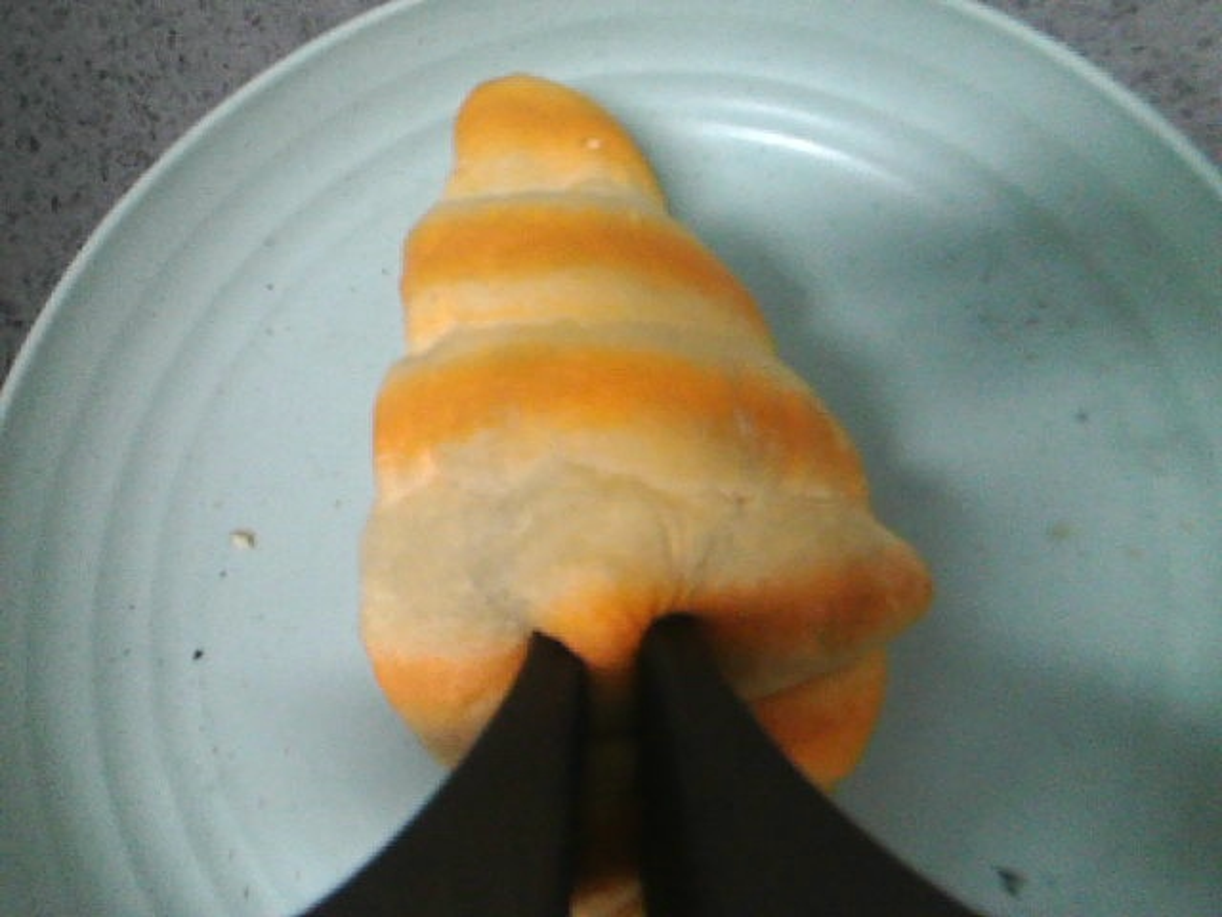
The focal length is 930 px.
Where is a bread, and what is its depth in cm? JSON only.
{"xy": [604, 459], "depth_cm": 11.2}
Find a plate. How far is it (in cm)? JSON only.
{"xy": [974, 237], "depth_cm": 14.9}
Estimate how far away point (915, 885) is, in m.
0.06
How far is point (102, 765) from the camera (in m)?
0.15
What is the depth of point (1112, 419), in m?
0.14
